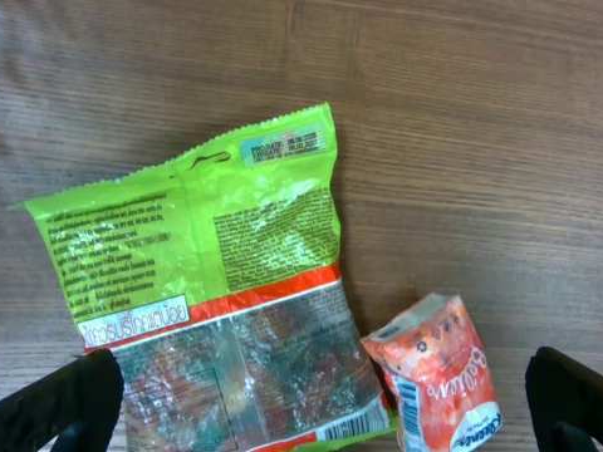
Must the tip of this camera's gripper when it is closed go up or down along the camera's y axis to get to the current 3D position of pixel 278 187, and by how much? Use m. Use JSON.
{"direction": "up", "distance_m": 0.052}

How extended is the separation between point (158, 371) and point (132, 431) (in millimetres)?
30

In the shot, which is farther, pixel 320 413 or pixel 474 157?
pixel 474 157

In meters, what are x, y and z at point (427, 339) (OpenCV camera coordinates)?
(0.058, 0.052, 0.183)

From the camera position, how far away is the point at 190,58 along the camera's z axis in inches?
8.40

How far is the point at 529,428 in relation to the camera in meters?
0.236

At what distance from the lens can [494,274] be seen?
0.233 metres

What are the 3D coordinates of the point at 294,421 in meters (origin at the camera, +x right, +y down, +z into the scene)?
(-0.003, 0.092, 0.191)

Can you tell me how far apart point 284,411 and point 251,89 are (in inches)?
6.36

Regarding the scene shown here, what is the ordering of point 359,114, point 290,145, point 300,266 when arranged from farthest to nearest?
point 359,114
point 300,266
point 290,145

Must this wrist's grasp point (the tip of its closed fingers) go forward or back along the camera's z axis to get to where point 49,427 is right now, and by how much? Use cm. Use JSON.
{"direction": "back", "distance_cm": 2.0}

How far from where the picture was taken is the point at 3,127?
205mm

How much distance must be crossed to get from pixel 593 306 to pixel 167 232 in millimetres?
252

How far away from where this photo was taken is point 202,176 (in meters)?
0.192

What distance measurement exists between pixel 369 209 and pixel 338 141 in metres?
0.041

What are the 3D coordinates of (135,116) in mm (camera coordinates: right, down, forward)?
(-84, -56, 211)

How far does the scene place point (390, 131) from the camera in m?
0.225

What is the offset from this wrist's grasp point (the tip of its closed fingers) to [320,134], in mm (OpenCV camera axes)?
(3, -71, 73)

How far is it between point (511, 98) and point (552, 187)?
0.059 meters

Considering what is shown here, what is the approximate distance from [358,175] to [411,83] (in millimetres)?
61

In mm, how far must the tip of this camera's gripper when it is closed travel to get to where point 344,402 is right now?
114

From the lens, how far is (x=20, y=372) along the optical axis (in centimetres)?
20.6

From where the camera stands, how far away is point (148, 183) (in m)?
0.189

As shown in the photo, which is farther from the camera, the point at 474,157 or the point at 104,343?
the point at 474,157

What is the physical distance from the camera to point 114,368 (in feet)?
0.317

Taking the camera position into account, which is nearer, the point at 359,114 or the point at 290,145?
the point at 290,145

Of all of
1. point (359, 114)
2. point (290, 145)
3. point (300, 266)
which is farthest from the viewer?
point (359, 114)
